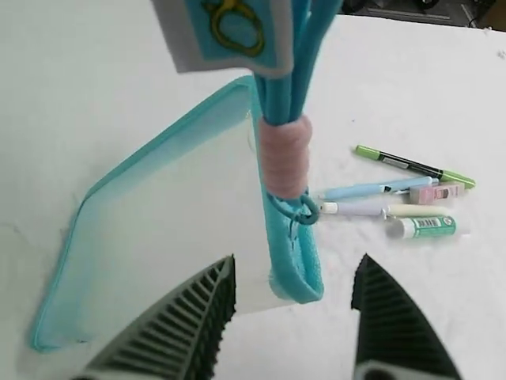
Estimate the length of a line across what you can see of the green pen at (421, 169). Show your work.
True size ~ 13.4 cm
Opposite edges: (355, 150), (474, 184)
Apparent size = sqrt((474 - 355)**2 + (184 - 150)**2) = 124 px
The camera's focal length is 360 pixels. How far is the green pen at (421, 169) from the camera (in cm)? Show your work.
Depth = focal length * true size / apparent size = 360 * 13.4 / 124 = 38.9 cm
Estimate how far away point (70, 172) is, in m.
0.329
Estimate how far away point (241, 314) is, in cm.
28.9
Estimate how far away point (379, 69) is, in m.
0.464
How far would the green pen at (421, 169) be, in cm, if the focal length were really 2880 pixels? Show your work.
Depth = focal length * true size / apparent size = 2880 * 13.4 / 124 = 311.2 cm
